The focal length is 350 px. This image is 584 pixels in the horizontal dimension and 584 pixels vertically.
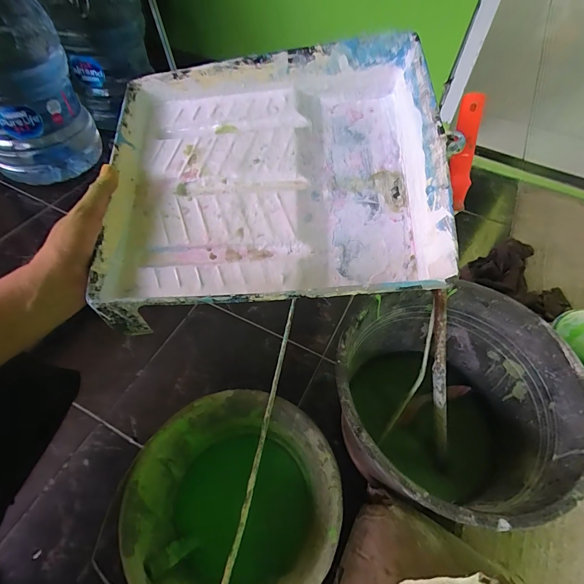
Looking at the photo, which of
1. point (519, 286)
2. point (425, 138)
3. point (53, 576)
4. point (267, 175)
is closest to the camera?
point (425, 138)

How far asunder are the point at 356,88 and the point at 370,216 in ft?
0.545

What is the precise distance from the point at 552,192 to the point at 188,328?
3.532ft

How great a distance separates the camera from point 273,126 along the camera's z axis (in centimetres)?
41.2

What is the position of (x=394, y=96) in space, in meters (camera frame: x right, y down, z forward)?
(0.122, -0.233, 0.413)

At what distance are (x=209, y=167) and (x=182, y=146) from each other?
0.050m

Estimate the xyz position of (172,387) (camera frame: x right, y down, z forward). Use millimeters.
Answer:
(-227, 182, 659)

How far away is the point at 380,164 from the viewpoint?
398 millimetres

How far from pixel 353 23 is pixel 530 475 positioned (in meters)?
0.757

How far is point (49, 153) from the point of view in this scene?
838 millimetres

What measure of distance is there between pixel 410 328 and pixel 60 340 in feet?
2.135

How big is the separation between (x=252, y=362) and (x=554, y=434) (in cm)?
48.6

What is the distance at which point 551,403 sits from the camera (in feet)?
1.523

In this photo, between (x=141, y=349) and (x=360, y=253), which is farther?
(x=141, y=349)

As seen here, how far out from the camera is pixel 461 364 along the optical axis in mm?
611

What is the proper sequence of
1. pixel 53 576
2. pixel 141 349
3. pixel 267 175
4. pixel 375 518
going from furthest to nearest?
pixel 141 349
pixel 53 576
pixel 375 518
pixel 267 175

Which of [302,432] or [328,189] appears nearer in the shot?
[328,189]

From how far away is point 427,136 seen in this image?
1.135 feet

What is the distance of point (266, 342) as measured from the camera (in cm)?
72.6

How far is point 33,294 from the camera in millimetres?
326

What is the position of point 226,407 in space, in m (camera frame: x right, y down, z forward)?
(-0.093, 0.164, 0.493)

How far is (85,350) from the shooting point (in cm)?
68.1

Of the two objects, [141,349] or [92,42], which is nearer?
[141,349]
